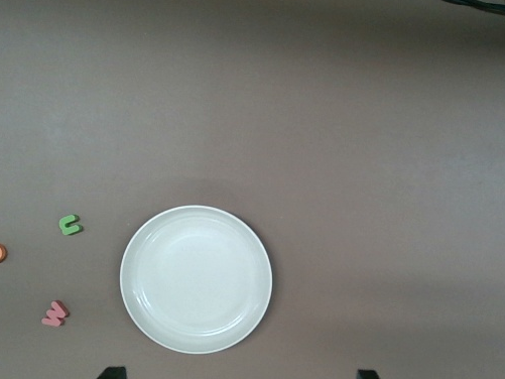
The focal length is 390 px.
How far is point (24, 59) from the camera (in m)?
0.50
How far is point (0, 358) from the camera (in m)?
0.55
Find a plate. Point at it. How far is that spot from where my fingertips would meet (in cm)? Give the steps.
Where the fingertips would meet: at (244, 378), depth ~ 16.4 cm
Plate: at (195, 269), depth ~ 52.9 cm
Forward = object depth - fingertip depth = 52.9 - 16.4 = 36.5 cm
Right of the fingertips ~ -9.1 cm
Down from the fingertips ~ -1.5 cm
Distance = sqrt(forward**2 + right**2 + down**2) = sqrt(36.5**2 + (-9.1)**2 + (-1.5)**2) = 37.6 cm
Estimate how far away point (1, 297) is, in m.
0.54
